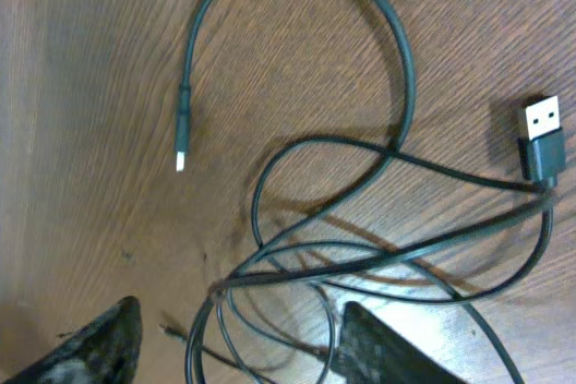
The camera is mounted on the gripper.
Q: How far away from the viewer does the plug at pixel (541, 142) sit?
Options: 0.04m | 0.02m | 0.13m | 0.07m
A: 0.13m
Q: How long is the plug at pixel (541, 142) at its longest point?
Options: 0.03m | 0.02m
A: 0.03m
